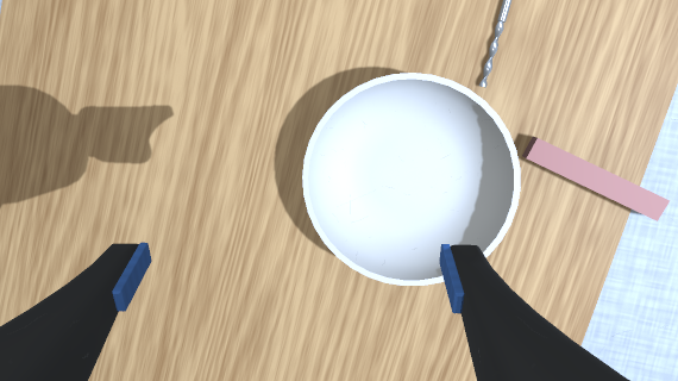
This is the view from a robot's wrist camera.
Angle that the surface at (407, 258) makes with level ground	47°
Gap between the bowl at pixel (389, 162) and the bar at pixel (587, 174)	1.2 cm
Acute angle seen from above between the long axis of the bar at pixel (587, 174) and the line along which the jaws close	25°
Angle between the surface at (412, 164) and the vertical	90°
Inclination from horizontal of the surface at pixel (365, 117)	37°
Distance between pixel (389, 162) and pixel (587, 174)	9.7 cm
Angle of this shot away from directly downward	13°
